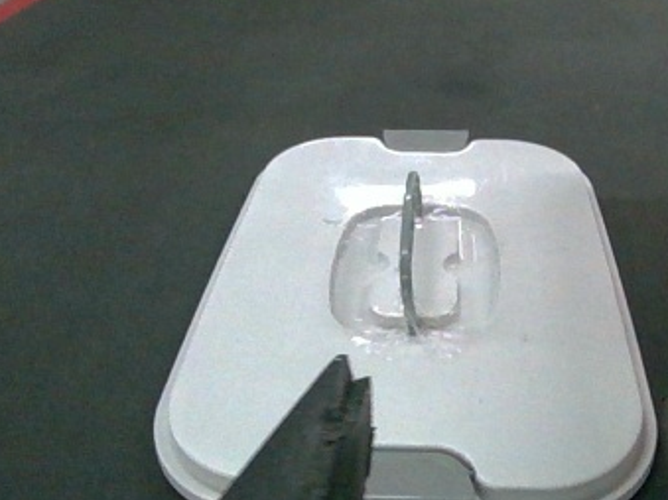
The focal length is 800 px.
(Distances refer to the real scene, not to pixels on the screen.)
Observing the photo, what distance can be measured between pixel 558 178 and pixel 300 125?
0.784 ft

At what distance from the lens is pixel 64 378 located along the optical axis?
1.410ft

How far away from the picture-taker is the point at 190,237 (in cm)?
53.5

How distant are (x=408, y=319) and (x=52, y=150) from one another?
0.375 m

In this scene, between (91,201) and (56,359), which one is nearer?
(56,359)

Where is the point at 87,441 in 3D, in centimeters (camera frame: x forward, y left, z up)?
(39.3, 11.3, -8.9)

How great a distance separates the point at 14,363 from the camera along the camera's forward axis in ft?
1.455

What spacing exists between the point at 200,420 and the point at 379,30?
0.595 m

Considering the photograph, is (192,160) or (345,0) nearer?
(192,160)

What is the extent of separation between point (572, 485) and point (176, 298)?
253 mm

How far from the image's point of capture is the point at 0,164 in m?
0.644

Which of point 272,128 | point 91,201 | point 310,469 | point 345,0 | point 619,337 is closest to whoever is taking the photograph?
point 310,469

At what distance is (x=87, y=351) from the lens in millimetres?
446

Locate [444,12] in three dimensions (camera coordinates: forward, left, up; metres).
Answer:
(0.911, -0.129, 0.279)

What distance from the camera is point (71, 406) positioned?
0.413m

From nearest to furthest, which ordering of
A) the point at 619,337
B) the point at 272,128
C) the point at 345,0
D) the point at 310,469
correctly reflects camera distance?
the point at 310,469
the point at 619,337
the point at 272,128
the point at 345,0

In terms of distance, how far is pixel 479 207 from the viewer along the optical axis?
51.1 centimetres

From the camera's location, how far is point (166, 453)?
371 millimetres

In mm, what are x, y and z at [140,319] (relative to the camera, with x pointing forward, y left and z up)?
(465, 106, -39)

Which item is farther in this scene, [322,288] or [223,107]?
[223,107]

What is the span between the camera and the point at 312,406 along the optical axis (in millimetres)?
92

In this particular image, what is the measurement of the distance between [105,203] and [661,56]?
55.8 centimetres

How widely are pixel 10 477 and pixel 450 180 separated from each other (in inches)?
12.32
